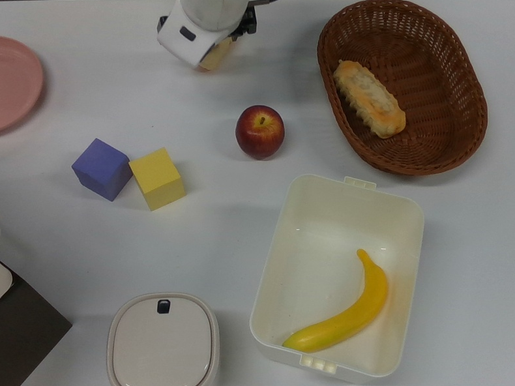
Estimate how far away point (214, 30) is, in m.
0.756
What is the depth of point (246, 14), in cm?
86.9
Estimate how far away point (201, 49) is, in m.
0.763
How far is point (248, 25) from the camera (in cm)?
88.1
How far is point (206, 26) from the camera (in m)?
0.749
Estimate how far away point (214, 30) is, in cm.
75.6
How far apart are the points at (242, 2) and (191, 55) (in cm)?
11.8
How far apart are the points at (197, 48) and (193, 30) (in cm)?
2.3
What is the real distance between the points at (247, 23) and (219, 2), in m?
0.231
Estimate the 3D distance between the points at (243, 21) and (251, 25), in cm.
1.5
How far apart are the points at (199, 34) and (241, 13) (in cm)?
6.2
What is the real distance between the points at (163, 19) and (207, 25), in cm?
13.9
